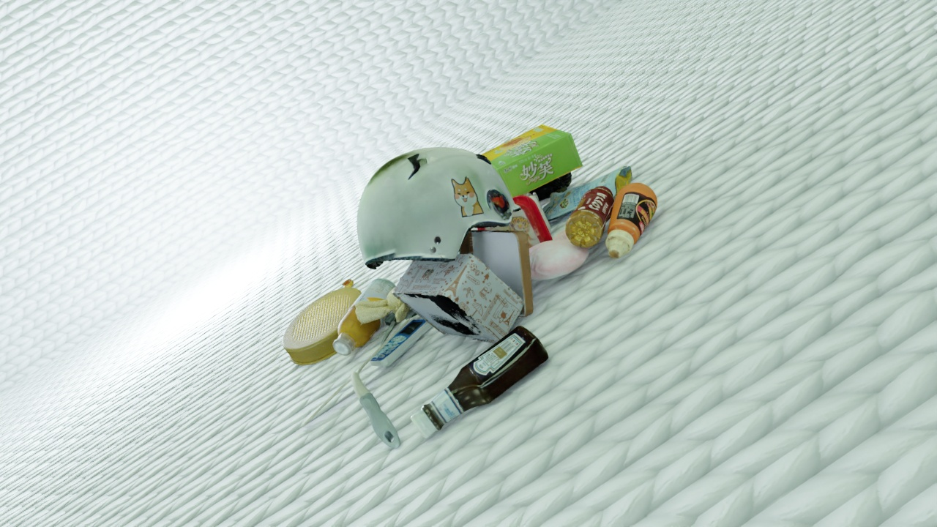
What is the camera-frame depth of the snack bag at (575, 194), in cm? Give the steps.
Edges: (544, 211), (631, 173)
Real size across the view ≈ 18.0 cm
Apparent size = √((631 − 544)² + (211 − 173)²) = 95 px
Focal length ≈ 670 px
Depth = focal length × real size ÷ apparent size = 670 × 18.0 ÷ 95 = 126.9 cm
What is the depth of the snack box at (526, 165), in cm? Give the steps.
Edges: (499, 175), (572, 138)
Real size across the view ≈ 16.0 cm
Apparent size = √((572 − 499)² + (175 − 138)²) = 82 px
Depth = focal length × real size ÷ apparent size = 670 × 16.0 ÷ 82 = 130.7 cm
